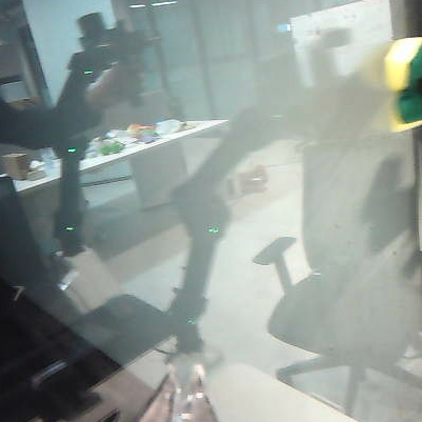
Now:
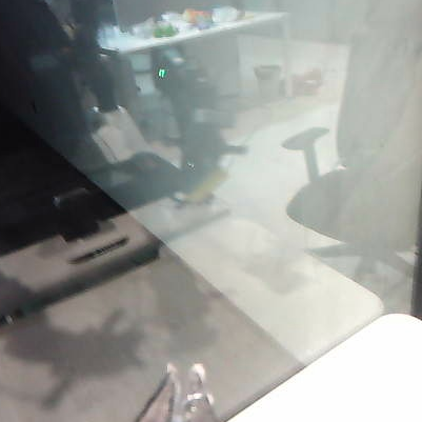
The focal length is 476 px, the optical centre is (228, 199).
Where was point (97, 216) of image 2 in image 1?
[79, 387]
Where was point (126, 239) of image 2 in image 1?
[117, 413]
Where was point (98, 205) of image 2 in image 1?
[79, 374]
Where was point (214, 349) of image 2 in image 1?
out of view
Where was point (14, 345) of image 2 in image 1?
out of view
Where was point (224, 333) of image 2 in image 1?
out of view
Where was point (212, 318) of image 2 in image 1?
out of view
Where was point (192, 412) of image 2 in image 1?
on the gripper
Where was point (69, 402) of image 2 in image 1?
out of view
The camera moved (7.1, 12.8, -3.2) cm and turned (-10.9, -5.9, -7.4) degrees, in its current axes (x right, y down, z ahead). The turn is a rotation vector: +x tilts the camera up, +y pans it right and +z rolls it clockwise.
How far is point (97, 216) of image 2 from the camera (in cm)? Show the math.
Same point in image 1: (79, 387)
Lens distortion: small
With the camera's turn undone = (79, 387) rotated by (10.9, 5.9, 7.4) degrees = (122, 269)
Shift in y = 269 - 216 = 53 px
Pixels from centre = 269 - 199 = 70 px
Depth = (focal length * move down - pixels from centre * move ahead) / shift = (476 * 12.8 - 70 * (-3.2)) / 53 = (6092.8 - (-224)) / 53 = 6316.8 / 53 = 119.2 cm
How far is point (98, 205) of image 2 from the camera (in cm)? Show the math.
Same point in image 1: (79, 374)
Lens distortion: small
With the camera's turn undone = (79, 374) rotated by (10.9, 5.9, 7.4) degrees = (123, 258)
Shift in y = 258 - 205 = 53 px
Pixels from centre = 258 - 199 = 59 px
Depth = (focal length * move down - pixels from centre * move ahead) / shift = (476 * 12.8 - 59 * (-3.2)) / 53 = (6092.8 - (-188.8)) / 53 = 6281.6 / 53 = 118.5 cm
